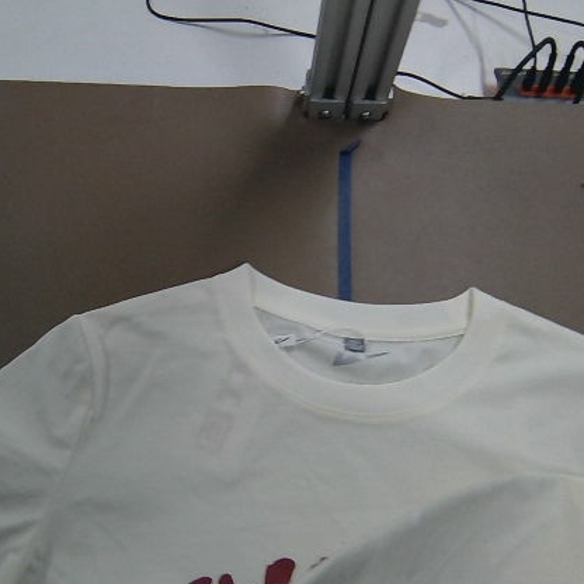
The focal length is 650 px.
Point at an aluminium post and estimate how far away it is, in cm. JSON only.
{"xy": [360, 47], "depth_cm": 46.0}
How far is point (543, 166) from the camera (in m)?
0.512
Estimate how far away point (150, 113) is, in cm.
54.3
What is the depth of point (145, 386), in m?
0.455
